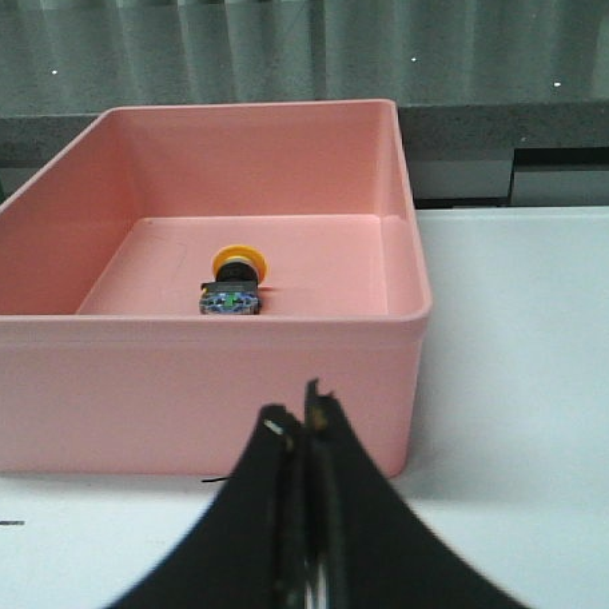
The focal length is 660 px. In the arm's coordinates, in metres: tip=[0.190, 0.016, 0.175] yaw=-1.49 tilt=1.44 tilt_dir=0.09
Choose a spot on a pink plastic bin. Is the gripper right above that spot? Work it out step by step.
Pink plastic bin: at (154, 322)
Going straight down, the gripper lands: below the picture
Gap right in the picture ≈ -0.066 m
Gap up in the picture ≈ 0.147 m
Picture right, in the arm's axes = (cos(yaw), sin(yaw)) = (cos(-1.49), sin(-1.49)) = (0.081, -0.997)
Picture up, in the arm's axes = (-sin(yaw), cos(yaw)) = (0.997, 0.081)
Move = gap right × picture right + gap up × picture up = -0.066 × (0.081, -0.997) + 0.147 × (0.997, 0.081) = (0.141, 0.078) m
New position = tip + move = (0.190, 0.016) + (0.141, 0.078) = (0.331, 0.094) m
Length of the move = √(0.141² + 0.078²) = 0.161 m
Lined up (within 0.02 m)? 0.161 ≥ 0.02, so no
